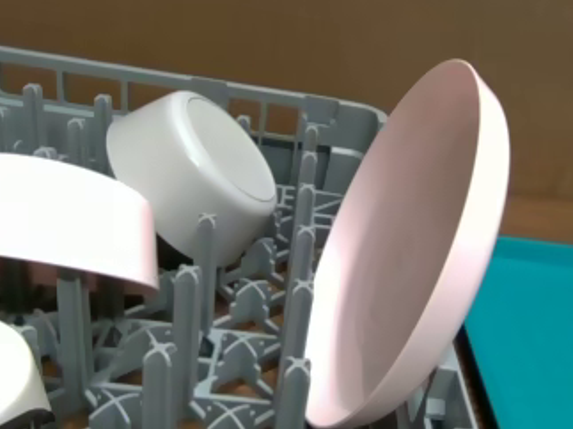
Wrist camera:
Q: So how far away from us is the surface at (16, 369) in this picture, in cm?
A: 17.3 cm
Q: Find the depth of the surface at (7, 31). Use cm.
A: 57.4 cm
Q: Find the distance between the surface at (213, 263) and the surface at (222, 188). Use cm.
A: 4.3 cm
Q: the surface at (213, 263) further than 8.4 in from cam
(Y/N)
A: Y
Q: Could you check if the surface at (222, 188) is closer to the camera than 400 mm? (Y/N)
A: Y
